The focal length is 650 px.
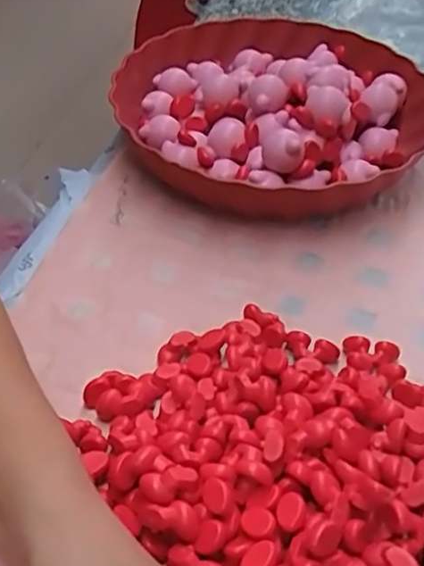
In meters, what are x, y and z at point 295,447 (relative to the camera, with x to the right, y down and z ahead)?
(0.039, 0.077, 0.305)

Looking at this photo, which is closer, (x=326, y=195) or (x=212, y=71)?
(x=326, y=195)

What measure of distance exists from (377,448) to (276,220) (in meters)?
0.196

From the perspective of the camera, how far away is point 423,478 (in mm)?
306

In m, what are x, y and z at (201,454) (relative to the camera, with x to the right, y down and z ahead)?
(-0.005, 0.082, 0.308)

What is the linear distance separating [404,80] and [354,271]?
202mm

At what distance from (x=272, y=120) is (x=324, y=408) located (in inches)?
9.84

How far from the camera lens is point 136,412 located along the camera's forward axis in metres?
0.338

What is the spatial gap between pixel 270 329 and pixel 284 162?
128mm

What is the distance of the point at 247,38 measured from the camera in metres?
0.590

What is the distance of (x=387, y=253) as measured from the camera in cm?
44.9

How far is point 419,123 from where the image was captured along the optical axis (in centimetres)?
51.8

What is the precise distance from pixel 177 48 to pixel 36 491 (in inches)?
17.29

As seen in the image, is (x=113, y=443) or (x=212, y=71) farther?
(x=212, y=71)

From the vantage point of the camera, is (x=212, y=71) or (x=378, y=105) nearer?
(x=378, y=105)

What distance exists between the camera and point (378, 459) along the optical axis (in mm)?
313

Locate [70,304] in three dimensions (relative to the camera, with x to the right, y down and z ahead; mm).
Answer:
(-88, 14, 401)

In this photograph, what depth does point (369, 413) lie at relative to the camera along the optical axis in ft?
1.085

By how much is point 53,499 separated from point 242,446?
9.8 cm

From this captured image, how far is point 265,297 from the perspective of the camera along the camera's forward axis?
42.0 centimetres

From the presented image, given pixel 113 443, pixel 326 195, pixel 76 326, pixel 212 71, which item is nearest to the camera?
pixel 113 443

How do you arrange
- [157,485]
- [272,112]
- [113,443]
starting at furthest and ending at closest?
[272,112] > [113,443] > [157,485]

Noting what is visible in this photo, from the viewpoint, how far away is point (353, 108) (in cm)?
49.4
